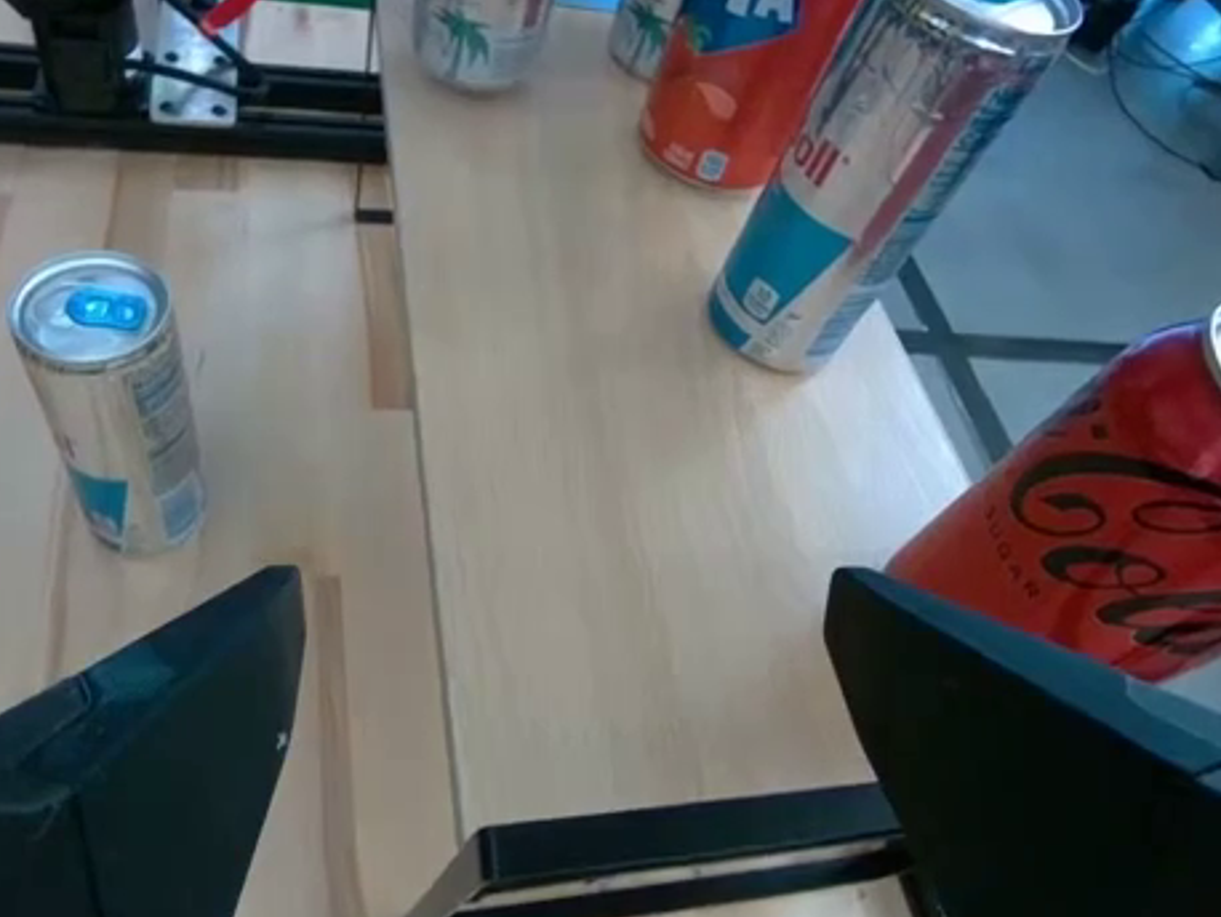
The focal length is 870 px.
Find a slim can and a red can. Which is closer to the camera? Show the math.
Slim can: at (94, 329), depth ~ 29.2 cm
Red can: at (1155, 534), depth ~ 17.8 cm
Compare the depths: 17.8 < 29.2
Closer: red can
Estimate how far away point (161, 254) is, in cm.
49.2
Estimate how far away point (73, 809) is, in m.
0.058
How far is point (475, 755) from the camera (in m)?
0.222
